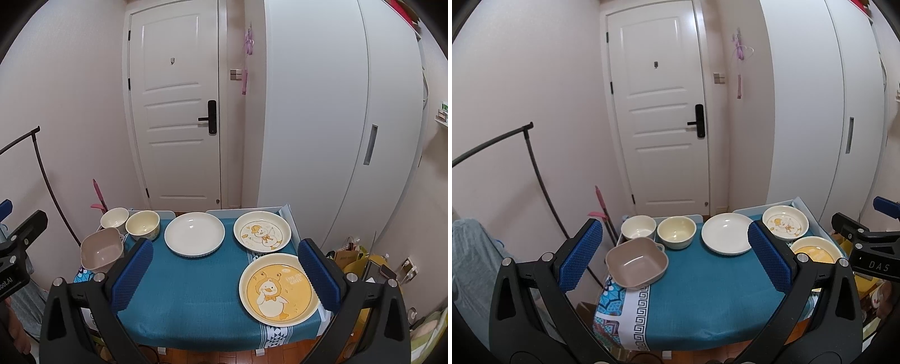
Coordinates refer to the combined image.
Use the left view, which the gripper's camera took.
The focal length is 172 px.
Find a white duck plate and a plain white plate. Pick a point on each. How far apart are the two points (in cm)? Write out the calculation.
White duck plate: at (262, 231), depth ≈ 51.9 cm
Plain white plate: at (195, 233), depth ≈ 51.0 cm
Gap in the image plane ≈ 21.0 cm
Depth gap = 51.9 - 51.0 = 0.9 cm
Distance = √(gap in the image plane² + depth gap²) = √(21.0² + 0.9²) = 21.0 cm
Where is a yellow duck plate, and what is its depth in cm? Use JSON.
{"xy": [280, 290], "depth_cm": 34.5}
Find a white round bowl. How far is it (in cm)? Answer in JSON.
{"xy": [114, 218], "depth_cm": 52.1}
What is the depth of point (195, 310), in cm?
30.8
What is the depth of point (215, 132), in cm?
130.0
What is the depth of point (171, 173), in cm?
151.1
